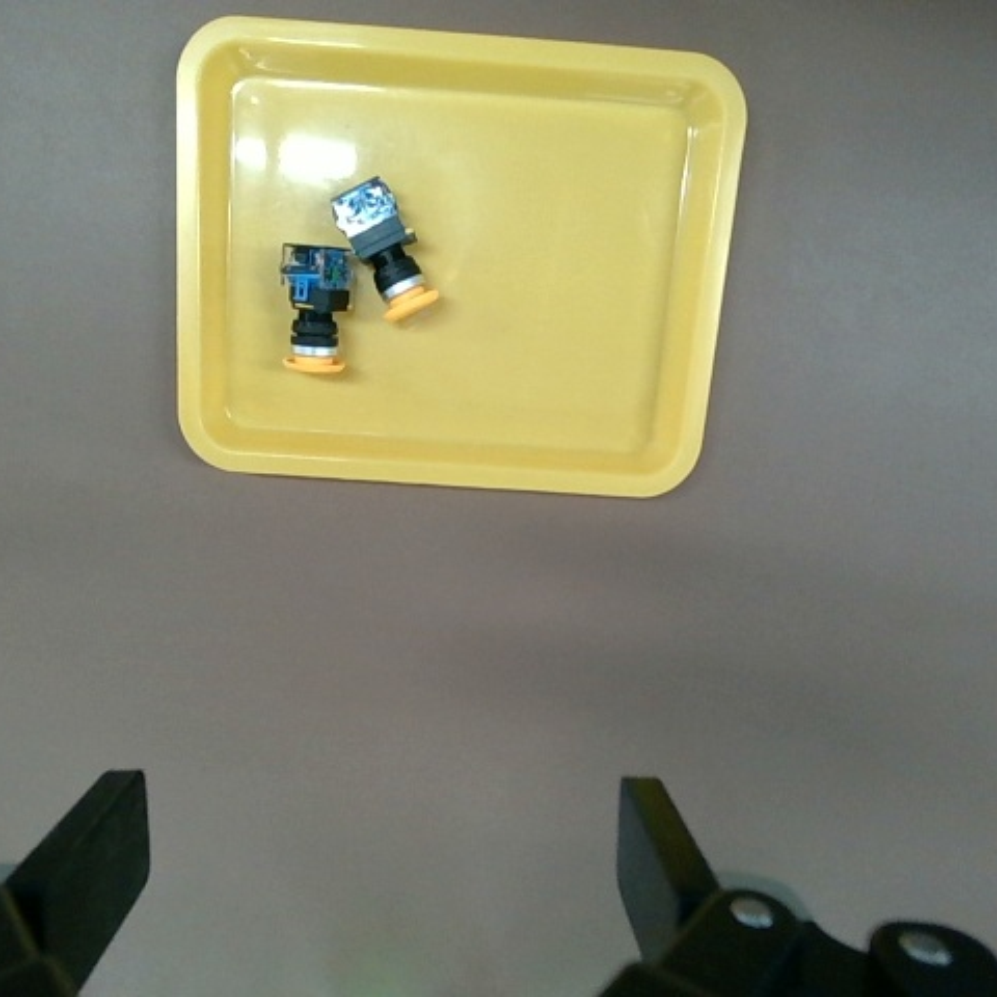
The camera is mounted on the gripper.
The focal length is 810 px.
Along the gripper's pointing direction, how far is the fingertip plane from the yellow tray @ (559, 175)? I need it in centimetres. Estimated 36.5 centimetres.
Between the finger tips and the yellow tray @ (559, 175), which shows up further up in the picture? The yellow tray @ (559, 175) is further up in the picture.
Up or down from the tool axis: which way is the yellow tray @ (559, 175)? You'd move up.
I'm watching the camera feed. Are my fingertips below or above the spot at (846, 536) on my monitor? In the photo, the fingertips are below the spot at (846, 536).
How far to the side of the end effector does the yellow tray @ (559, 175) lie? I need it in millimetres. Probably 87 millimetres right.
